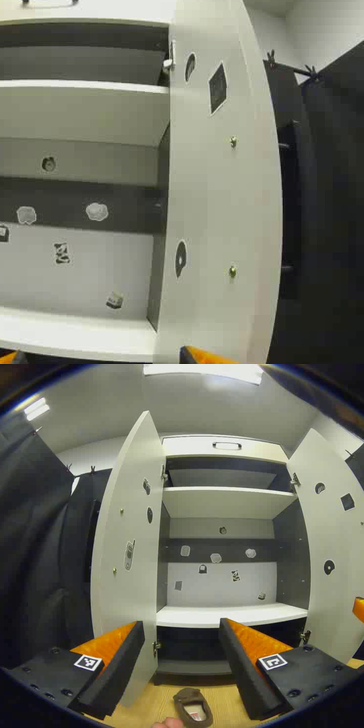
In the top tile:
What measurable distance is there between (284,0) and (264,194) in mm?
2364

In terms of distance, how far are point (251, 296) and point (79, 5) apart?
584 millimetres

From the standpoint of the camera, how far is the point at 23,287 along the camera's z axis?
0.599m

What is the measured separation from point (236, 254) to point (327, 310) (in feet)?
2.677

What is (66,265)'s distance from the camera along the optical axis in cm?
63.8

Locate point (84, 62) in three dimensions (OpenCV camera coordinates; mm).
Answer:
(-205, -314, 643)

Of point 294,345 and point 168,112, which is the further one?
point 294,345

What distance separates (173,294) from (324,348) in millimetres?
743

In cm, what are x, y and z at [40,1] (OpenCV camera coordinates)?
(-23.5, -40.1, 45.7)

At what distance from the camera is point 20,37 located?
1.639ft

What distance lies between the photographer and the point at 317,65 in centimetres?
161.3

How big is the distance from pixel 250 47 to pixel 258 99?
60mm

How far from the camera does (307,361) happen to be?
0.768m

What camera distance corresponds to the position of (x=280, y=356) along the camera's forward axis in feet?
2.604

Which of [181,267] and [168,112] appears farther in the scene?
[168,112]

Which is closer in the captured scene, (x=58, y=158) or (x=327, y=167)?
(x=58, y=158)

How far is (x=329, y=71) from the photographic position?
1.026 metres

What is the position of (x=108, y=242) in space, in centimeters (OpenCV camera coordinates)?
(-16.3, 15.6, 67.5)

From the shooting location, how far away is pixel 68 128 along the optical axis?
652mm

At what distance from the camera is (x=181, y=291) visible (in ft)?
1.025

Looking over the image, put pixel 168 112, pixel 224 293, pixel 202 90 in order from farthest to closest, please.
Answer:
pixel 168 112
pixel 202 90
pixel 224 293

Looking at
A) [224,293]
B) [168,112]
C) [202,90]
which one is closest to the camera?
[224,293]

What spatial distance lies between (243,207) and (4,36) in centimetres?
58.1
